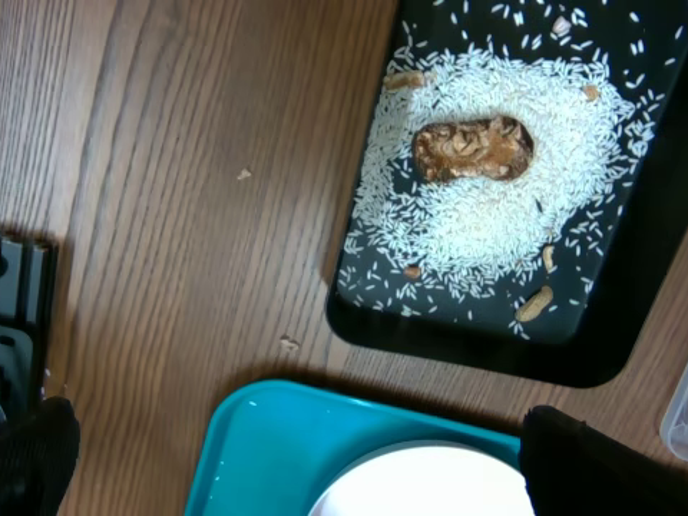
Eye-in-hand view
Prompt: Forward gap along the gripper's axis between gripper tips and the black tray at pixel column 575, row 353 (cm)?
Response: Around 18.0 cm to go.

Prompt: What's the sideways correction so the jaws line up with the black tray (cm)?
Response: Best guess: 18.4 cm right.

